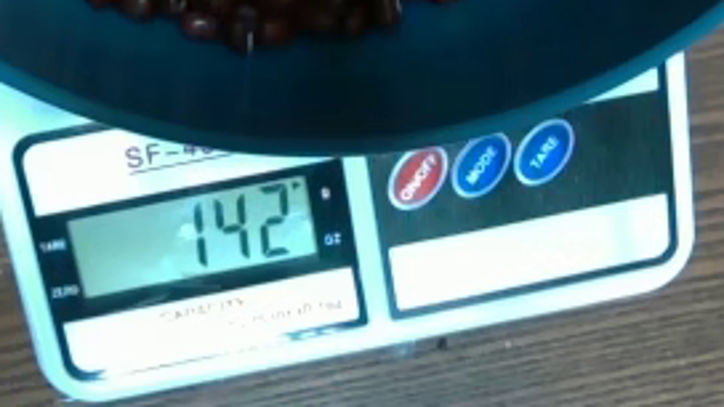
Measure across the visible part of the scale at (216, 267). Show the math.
Actual size: about 15.3 cm
Opposite edges: (7, 237), (691, 222)
Size in the image = sqrt((691 - 7)^2 + (237 - 222)^2) = 684 px
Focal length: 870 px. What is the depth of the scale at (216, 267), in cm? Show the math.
Depth = focal length * actual size / size in the image = 870 * 15.3 / 684 = 19.5 cm
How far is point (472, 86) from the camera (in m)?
0.12
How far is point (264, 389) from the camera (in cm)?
21.2
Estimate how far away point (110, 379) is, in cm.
19.5
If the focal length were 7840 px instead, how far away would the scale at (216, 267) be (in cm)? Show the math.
Depth = focal length * actual size / size in the image = 7840 * 15.3 / 684 = 175.4 cm
